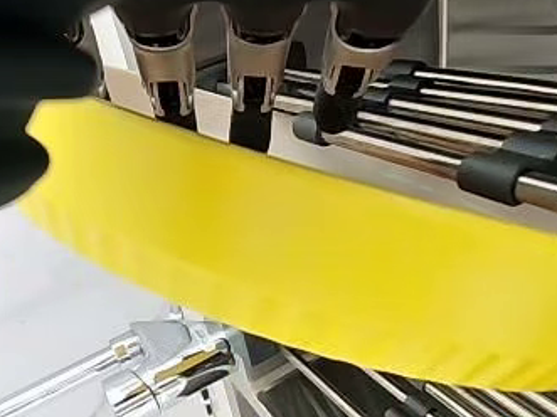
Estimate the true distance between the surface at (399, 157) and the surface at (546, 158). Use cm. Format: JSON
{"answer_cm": 4.4}

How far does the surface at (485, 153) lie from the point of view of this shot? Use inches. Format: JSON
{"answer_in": 6.0}

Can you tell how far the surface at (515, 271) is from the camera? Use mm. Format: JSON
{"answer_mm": 79}

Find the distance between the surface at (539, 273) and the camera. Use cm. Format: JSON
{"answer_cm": 7.9}

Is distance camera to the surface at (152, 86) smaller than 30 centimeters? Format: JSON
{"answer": true}

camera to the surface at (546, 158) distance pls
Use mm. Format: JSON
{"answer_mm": 141}

